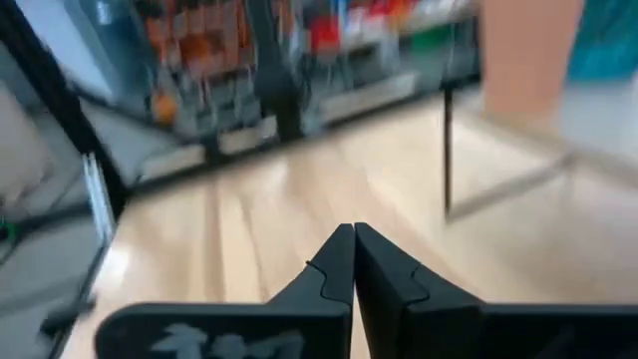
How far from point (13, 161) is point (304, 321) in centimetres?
450.9

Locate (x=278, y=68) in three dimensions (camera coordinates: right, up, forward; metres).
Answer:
(-0.079, 0.212, 0.605)

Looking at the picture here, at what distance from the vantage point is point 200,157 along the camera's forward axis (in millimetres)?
707

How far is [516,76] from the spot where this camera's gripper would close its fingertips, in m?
0.237

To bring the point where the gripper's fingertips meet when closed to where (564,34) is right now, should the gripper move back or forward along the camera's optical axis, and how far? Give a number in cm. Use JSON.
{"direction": "forward", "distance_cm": 13.1}

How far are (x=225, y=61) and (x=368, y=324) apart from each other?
7.512 ft

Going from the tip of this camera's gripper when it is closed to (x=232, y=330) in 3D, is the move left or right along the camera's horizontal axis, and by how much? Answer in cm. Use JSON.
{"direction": "left", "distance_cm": 2.0}

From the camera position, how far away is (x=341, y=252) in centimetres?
8.0

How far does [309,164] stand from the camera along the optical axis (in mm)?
603

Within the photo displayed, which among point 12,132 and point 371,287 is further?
point 12,132

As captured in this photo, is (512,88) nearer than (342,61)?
Yes

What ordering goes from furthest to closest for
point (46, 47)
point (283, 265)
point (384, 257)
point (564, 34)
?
point (46, 47), point (283, 265), point (564, 34), point (384, 257)

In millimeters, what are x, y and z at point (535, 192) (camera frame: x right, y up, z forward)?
(271, -15, 402)

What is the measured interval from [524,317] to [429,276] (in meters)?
0.034

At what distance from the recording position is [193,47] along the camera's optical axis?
2.061 meters

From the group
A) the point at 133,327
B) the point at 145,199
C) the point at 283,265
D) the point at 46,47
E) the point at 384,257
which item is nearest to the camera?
the point at 133,327

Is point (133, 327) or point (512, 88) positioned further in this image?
point (512, 88)

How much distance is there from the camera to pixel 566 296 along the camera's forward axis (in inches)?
11.03

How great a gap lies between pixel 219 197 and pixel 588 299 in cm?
50.9

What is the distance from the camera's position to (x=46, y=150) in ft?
12.208

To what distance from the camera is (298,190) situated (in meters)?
0.532

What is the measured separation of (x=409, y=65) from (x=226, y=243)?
4181mm

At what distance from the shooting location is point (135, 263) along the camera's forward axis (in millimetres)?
459

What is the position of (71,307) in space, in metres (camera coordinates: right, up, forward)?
(-0.310, -0.158, 0.396)

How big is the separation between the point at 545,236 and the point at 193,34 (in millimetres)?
2218

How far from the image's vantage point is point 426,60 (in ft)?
13.454

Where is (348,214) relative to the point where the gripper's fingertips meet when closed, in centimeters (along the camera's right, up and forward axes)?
(2.8, -2.9, 33.9)
